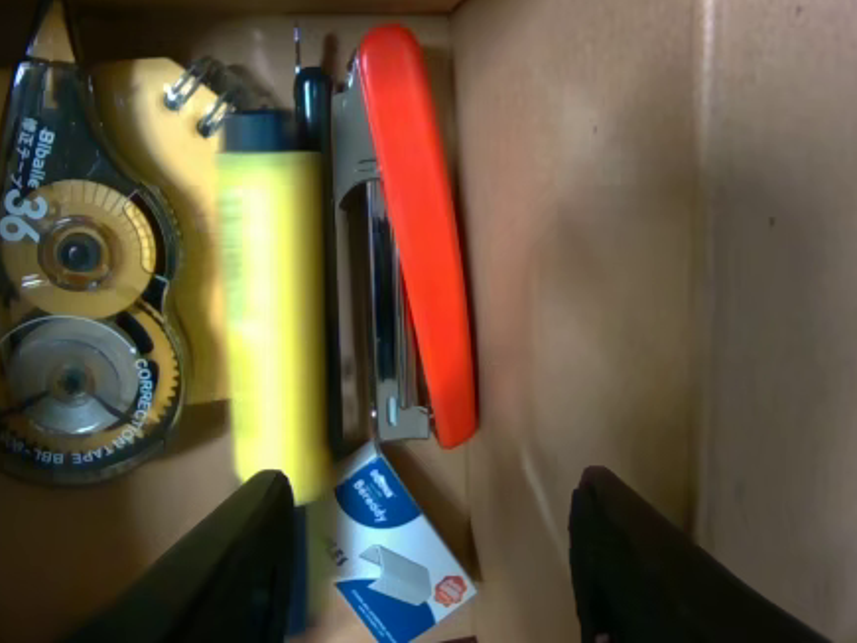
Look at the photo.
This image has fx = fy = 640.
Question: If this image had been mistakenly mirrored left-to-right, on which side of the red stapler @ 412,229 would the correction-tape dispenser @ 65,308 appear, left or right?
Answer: right

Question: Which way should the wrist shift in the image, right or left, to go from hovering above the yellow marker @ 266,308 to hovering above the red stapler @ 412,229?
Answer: right

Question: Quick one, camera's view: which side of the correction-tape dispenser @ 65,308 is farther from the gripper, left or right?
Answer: left

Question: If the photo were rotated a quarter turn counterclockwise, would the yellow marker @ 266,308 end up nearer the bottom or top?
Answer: bottom

